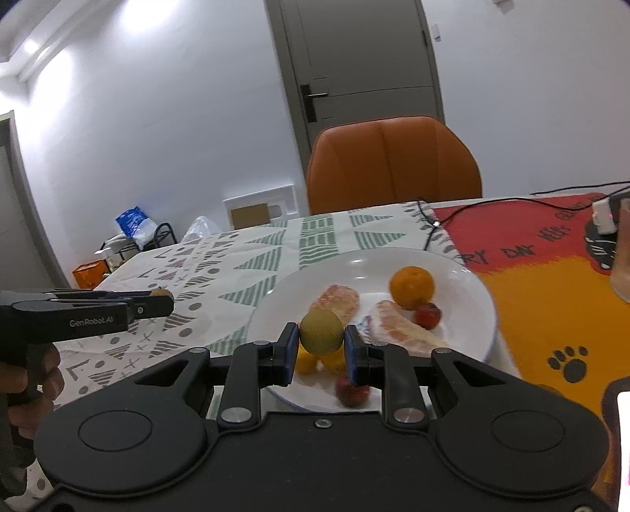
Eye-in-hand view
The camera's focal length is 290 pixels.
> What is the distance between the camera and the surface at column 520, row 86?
69.4 cm
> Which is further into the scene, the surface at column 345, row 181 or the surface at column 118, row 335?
The surface at column 345, row 181
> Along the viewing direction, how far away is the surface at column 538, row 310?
23.3 cm
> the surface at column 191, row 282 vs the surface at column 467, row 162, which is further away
The surface at column 467, row 162
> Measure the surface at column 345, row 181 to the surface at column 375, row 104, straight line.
104.6 cm
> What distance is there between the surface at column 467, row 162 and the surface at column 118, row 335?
84.7 cm
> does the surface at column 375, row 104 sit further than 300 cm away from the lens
No
